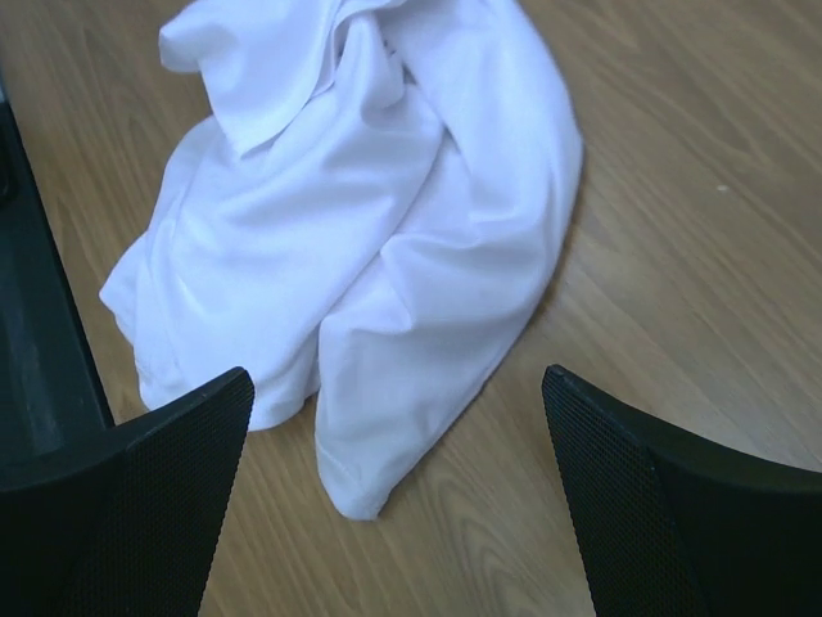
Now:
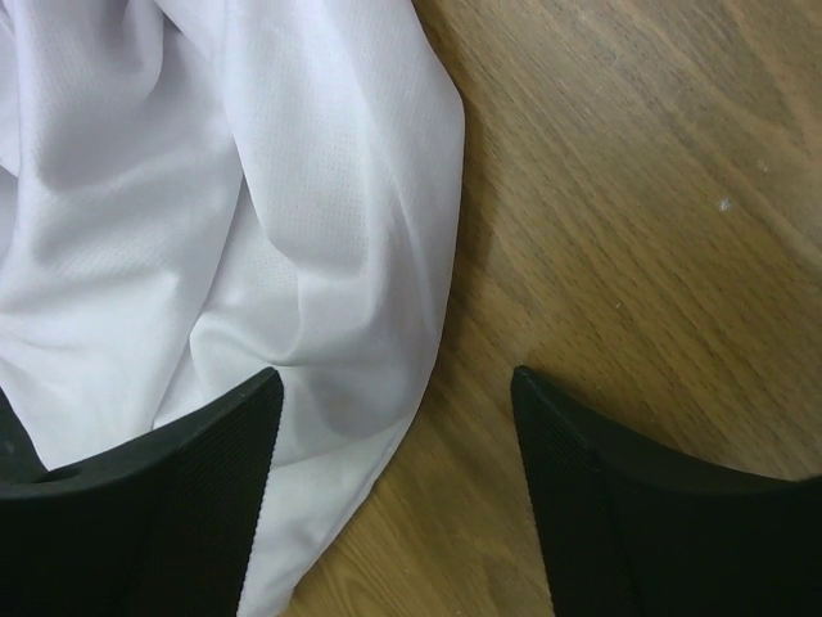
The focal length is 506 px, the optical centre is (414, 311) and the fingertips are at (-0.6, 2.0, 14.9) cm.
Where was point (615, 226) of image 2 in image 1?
[664, 200]
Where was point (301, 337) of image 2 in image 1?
[481, 237]
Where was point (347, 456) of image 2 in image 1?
[470, 354]
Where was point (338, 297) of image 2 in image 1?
[503, 221]
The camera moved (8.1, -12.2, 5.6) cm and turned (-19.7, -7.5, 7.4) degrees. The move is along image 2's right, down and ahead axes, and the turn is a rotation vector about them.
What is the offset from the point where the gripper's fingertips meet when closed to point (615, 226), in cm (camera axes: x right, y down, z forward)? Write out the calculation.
In image 1: (664, 200)
Lens distortion: small
Corrected for the turn = (664, 200) rotated by (19.7, 7.5, -7.4) degrees = (773, -74)
Shift in y = -74 - 226 = -300 px
Pixels from centre = -74 - 311 = -385 px
Depth = (focal length * move down - pixels from centre * move ahead) / shift = (506 * (-12.2) - (-385) * 5.6) / (-300) = (-6173.2 - (-2156)) / (-300) = -4017.2 / (-300) = 13.4 cm
Right of the camera = (x - centre x) * depth / focal length = (615 - 414) * 13.4 / 506 = 5.3 cm
Down from the camera = (y - centre y) * depth / focal length = (226 - 311) * 13.4 / 506 = -2.3 cm
From the fingertips = (right, down, depth) - fingertips = (5.3, -2.3, 13.4) - (-0.6, 2.0, 14.9) = (5.9, -4.3, -1.5) cm
Would closing now pinch that exact spot? no
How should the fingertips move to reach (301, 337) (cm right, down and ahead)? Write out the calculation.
In image 1: (481, 237)
Lens distortion: small
Corrected for the turn = (481, 237) rotated by (19.7, 7.5, -7.4) degrees = (539, 22)
Shift in y = 22 - 337 = -315 px
Pixels from centre = 22 - 311 = -289 px
Depth = (focal length * move down - pixels from centre * move ahead) / shift = (506 * (-12.2) - (-289) * 5.6) / (-315) = (-6173.2 - (-1618.4)) / (-315) = -4554.8 / (-315) = 14.5 cm
Right of the camera = (x - centre x) * depth / focal length = (301 - 414) * 14.5 / 506 = -3.2 cm
Down from the camera = (y - centre y) * depth / focal length = (337 - 311) * 14.5 / 506 = 0.7 cm
From the fingertips = (right, down, depth) - fingertips = (-3.2, 0.7, 14.5) - (-0.6, 2.0, 14.9) = (-2.6, -1.3, -0.4) cm
Would closing now pinch that exact spot? maybe
